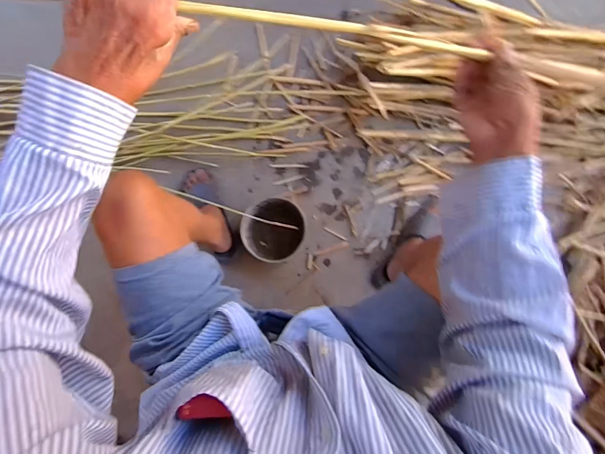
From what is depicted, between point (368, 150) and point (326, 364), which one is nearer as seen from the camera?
point (326, 364)

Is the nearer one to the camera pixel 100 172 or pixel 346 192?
pixel 100 172

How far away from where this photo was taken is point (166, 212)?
20.86 inches

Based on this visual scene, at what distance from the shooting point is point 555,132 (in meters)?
0.931

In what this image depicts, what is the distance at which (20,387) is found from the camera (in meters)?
0.232

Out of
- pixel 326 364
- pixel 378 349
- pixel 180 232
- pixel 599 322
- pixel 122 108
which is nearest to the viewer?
pixel 122 108

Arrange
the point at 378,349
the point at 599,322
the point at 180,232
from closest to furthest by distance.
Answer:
the point at 378,349 < the point at 180,232 < the point at 599,322

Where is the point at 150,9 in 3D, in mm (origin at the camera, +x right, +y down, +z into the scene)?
(-117, -167, 260)

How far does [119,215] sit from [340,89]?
2.181 ft

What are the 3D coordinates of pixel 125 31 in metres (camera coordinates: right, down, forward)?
(-0.136, -0.150, 0.257)

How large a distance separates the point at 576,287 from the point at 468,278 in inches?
27.04

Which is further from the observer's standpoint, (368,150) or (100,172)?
(368,150)

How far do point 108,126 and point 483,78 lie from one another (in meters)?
0.420

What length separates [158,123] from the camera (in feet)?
2.925

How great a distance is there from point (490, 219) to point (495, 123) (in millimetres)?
109

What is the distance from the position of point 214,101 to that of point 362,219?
48.9 centimetres

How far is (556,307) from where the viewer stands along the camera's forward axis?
0.367 metres

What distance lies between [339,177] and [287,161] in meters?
0.145

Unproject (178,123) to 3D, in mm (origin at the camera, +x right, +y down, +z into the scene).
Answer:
(-328, -273, 901)

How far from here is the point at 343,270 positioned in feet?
3.032

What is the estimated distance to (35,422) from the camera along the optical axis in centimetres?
22.5

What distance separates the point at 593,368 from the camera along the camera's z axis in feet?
2.779

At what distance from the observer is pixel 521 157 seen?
39.9 centimetres
